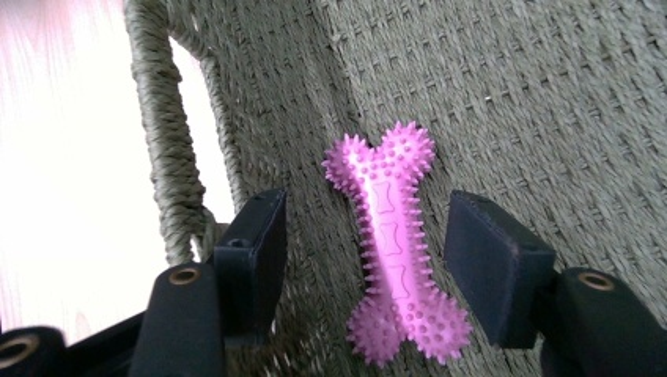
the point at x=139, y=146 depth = 10 inches.
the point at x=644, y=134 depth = 7 inches.
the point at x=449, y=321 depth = 6 inches.
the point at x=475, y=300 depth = 3 inches.
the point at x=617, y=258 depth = 7 inches.
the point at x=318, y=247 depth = 8 inches.
